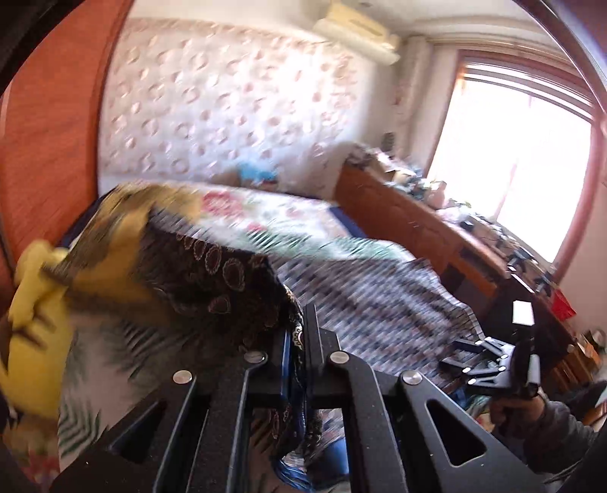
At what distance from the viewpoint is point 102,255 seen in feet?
0.694

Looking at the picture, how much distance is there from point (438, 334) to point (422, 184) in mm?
1784

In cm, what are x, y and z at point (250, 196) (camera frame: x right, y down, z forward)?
(-28.5, -35.0, 136.9)

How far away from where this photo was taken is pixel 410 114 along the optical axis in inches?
69.11

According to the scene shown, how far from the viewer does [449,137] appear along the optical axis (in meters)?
1.542

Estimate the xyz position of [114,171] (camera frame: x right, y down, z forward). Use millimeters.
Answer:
(-1608, -729, 1481)

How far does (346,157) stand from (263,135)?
86.9cm

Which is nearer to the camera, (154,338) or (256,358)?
(256,358)

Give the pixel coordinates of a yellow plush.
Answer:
(34, 341)

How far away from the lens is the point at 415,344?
29.5 cm

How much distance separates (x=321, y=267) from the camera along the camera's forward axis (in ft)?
1.210

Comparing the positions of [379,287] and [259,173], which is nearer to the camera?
[379,287]

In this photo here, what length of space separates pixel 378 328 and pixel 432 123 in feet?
7.042

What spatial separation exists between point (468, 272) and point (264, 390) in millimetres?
1470

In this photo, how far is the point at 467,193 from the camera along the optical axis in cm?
148.6

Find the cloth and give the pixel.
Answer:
(213, 281)

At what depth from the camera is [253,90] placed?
1572 mm

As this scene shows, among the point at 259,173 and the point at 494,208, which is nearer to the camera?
the point at 494,208

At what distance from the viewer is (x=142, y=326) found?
0.629 ft
